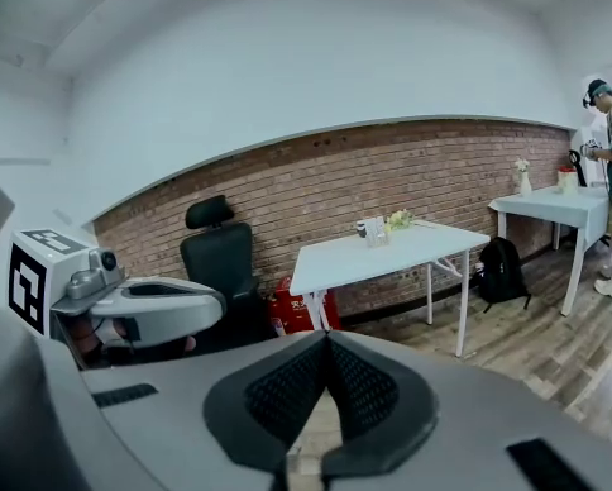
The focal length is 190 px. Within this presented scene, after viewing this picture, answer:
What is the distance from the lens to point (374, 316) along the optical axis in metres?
1.406

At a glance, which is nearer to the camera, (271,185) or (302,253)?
(302,253)

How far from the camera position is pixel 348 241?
41.37 inches

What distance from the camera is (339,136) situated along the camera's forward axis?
112.7 centimetres

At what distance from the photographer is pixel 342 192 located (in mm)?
1213

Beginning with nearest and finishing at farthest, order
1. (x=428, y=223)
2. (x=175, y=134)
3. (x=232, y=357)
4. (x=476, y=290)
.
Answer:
(x=232, y=357) < (x=428, y=223) < (x=175, y=134) < (x=476, y=290)

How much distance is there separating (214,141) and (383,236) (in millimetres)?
1131

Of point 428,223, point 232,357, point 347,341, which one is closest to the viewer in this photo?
point 232,357

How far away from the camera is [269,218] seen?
1.286 meters

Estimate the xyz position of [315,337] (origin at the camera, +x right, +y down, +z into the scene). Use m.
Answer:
(0.004, 0.052, 0.102)

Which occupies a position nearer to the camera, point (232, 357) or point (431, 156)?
point (232, 357)

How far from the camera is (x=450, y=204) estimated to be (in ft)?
3.822

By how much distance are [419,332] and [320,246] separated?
934mm

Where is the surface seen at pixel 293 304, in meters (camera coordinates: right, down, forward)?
(-0.083, 0.385, 1.234)

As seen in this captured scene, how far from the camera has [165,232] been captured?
1.363m

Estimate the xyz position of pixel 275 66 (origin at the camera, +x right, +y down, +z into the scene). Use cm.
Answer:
(-22.7, -110.0, 92.3)

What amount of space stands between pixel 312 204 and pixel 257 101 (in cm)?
73.4

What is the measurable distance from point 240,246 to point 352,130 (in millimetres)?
1027

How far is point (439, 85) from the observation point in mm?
858

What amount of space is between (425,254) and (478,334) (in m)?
0.937

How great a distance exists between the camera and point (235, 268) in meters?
1.149

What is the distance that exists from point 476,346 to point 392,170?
1.274 m
